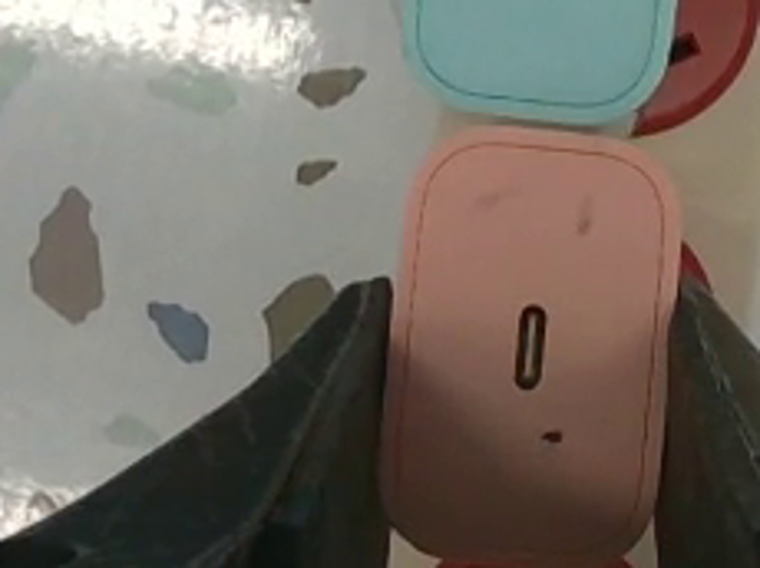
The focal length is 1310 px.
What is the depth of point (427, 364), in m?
0.126
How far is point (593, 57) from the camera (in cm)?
13.0
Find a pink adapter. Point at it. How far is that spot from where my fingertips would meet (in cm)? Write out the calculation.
Where the fingertips would meet: at (522, 315), depth ≈ 14.9 cm
Pink adapter: at (543, 236), depth ≈ 12.7 cm
Forward = object depth - fingertip depth = 12.7 - 14.9 = -2.2 cm
Right of the fingertips ≈ 0.2 cm
Down from the fingertips ≈ -1.0 cm
Straight-line distance = √(forward² + right² + down²) = √((-2.2)² + 0.2² + (-1.0)²) = 2.4 cm
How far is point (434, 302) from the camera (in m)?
0.126
